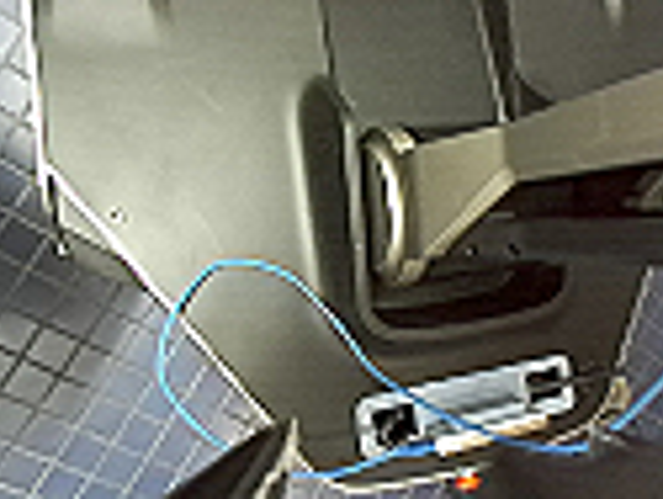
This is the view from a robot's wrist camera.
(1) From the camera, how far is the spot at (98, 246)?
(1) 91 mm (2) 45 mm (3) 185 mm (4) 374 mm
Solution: 4
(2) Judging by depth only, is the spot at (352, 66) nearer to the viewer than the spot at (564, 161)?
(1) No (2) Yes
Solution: 1
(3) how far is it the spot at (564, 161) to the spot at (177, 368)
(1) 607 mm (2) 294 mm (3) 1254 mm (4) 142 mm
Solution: 1
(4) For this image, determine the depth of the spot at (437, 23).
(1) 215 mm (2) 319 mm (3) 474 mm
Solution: 3
